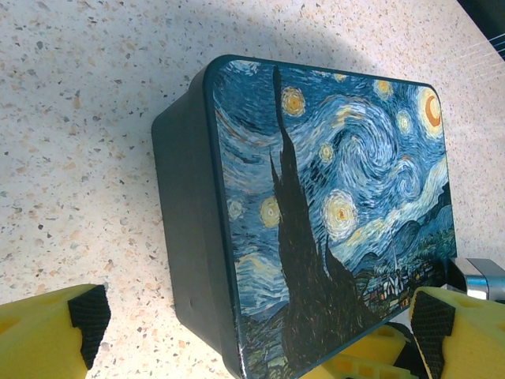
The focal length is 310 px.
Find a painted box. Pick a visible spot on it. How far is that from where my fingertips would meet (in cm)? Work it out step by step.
Where the fingertips would meet: pixel (256, 301), depth ≈ 9.3 cm
Painted box: pixel (331, 198), depth ≈ 13.9 cm
Forward = object depth - fingertip depth = 13.9 - 9.3 = 4.6 cm
Right of the fingertips ≈ 3.5 cm
Down from the fingertips ≈ -3.0 cm
Straight-line distance = √(forward² + right² + down²) = √(4.6² + 3.5² + (-3.0)²) = 6.5 cm
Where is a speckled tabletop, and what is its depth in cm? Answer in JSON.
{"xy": [80, 118], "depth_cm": 15.1}
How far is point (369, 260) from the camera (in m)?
0.151
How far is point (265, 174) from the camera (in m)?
0.120
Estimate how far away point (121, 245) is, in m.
0.158
